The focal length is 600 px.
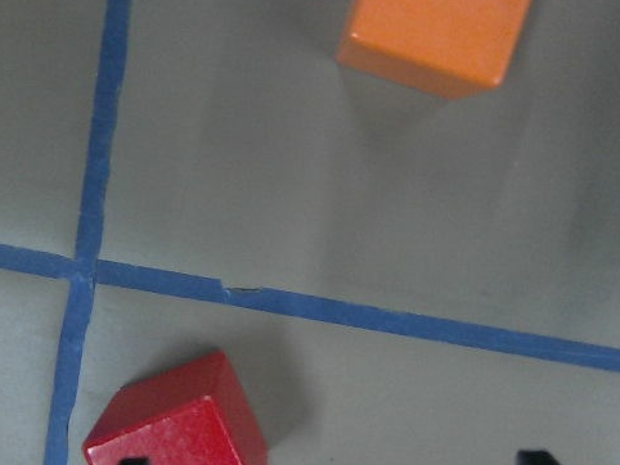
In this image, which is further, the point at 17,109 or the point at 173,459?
the point at 17,109

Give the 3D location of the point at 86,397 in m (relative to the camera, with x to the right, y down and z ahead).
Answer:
(-0.092, 0.068, 0.241)

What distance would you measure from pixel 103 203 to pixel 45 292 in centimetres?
4.3

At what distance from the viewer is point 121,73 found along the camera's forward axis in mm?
226

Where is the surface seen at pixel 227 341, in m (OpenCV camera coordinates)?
(-0.034, 0.044, 0.242)

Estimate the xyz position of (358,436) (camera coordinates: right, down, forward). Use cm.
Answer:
(2.0, 8.6, 25.1)

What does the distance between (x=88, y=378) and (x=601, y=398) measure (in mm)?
215

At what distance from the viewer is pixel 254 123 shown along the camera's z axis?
231 mm

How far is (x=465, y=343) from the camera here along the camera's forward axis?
248mm

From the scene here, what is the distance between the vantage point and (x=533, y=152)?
0.24 m

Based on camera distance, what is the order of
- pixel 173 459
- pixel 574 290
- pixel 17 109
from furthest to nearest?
pixel 574 290 > pixel 17 109 > pixel 173 459

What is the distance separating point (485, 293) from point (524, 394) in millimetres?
48

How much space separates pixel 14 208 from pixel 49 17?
0.07 metres

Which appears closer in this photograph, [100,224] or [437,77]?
[437,77]

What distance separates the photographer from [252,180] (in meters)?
0.23

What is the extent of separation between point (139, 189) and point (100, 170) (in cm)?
1.6

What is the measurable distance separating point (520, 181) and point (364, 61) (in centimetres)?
8.2

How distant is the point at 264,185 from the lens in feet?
0.77

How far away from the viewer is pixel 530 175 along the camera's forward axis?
24.1 centimetres

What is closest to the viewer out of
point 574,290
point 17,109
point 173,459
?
point 173,459

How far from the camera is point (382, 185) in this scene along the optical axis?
0.24 metres

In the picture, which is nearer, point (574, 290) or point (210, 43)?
point (210, 43)

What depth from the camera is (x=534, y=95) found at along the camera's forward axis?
237 mm
